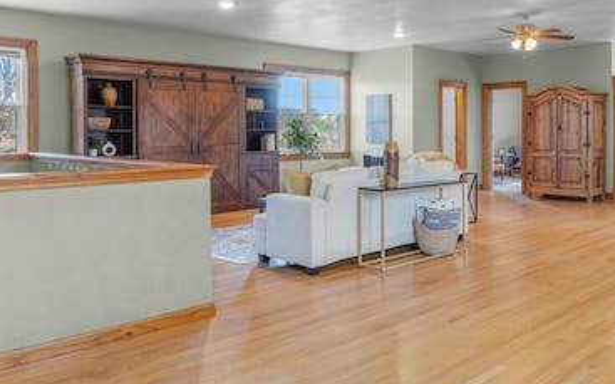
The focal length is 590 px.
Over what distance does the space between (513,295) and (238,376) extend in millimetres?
2190

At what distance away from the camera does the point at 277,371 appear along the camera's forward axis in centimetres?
323

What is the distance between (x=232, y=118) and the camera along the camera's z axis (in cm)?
858

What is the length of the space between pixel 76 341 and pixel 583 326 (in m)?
3.03

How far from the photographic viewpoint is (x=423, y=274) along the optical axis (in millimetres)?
5115

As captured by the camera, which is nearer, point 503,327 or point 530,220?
point 503,327

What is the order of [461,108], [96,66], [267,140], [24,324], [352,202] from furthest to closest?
[461,108], [267,140], [96,66], [352,202], [24,324]

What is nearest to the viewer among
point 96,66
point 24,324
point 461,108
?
point 24,324

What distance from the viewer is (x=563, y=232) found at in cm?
674

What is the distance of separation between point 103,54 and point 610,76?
761 cm

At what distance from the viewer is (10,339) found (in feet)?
11.4

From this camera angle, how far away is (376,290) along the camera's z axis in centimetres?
465

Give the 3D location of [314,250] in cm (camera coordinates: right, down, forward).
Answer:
(7, 50, 519)

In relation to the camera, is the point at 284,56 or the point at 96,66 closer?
the point at 96,66

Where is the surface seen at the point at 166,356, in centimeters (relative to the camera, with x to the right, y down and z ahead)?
(-76, 91, 353)

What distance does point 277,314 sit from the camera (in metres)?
4.20

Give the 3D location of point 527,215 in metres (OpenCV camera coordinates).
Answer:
(3.09, 0.34, 8.05)

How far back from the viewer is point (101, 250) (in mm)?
3764

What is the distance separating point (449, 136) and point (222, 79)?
4631 millimetres

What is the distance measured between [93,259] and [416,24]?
532 cm

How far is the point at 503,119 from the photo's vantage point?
1451 centimetres

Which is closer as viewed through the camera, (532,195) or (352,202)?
(352,202)

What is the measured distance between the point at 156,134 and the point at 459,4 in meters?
4.15
